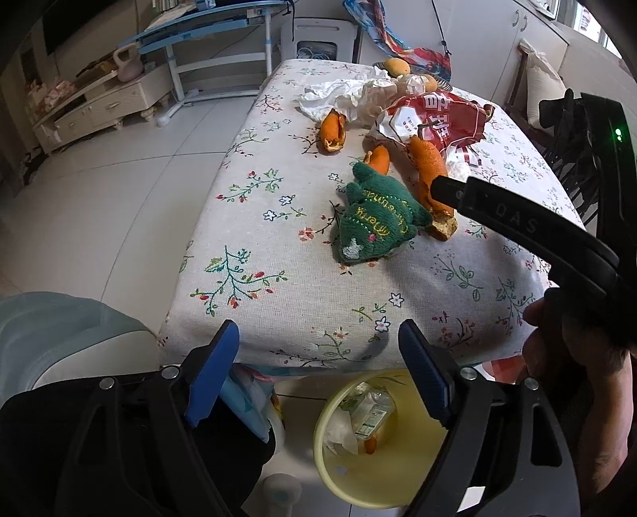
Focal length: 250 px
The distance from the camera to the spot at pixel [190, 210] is 70.9 centimetres.
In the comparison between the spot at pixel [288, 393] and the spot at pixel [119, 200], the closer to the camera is the spot at pixel [288, 393].
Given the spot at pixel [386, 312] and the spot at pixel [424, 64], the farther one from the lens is the spot at pixel [424, 64].
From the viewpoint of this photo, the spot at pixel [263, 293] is 13.5 centimetres away.
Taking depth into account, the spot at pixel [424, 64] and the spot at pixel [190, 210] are 119.4 centimetres apart.
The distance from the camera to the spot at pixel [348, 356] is 13.6 centimetres.
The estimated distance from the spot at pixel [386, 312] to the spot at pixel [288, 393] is 42.9 centimetres.
